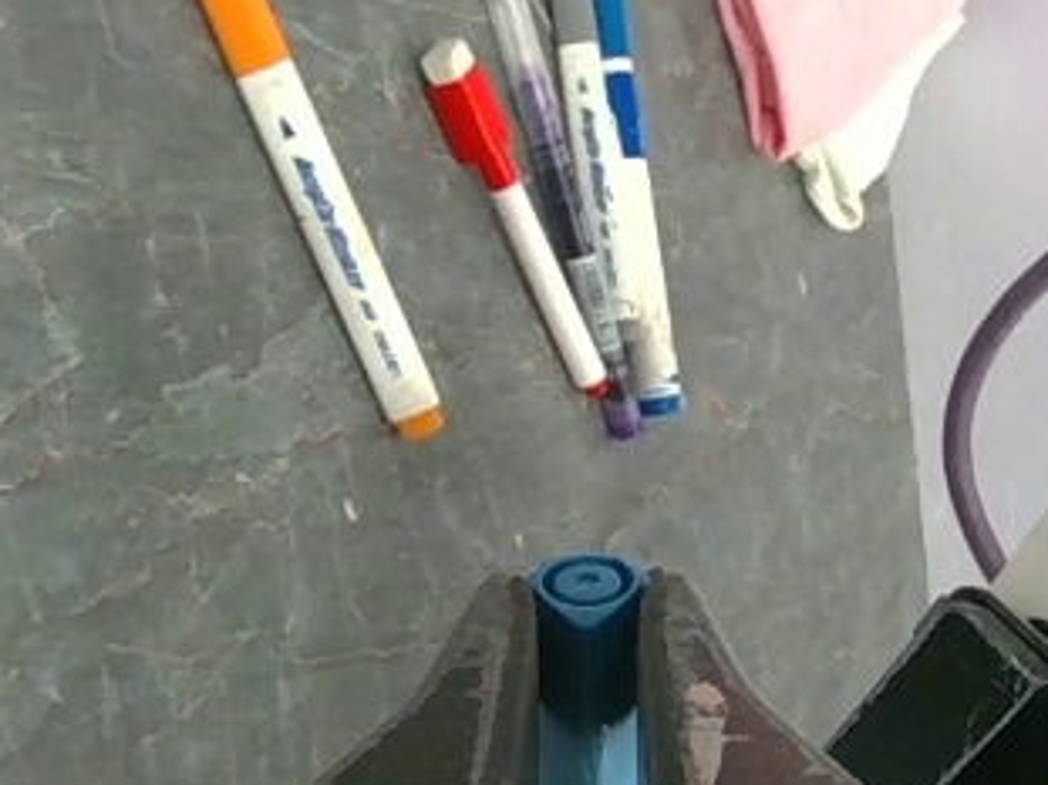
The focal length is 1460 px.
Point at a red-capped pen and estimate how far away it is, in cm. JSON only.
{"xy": [463, 99], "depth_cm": 37.7}
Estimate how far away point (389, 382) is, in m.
0.340
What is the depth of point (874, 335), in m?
0.703
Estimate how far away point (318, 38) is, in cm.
34.2
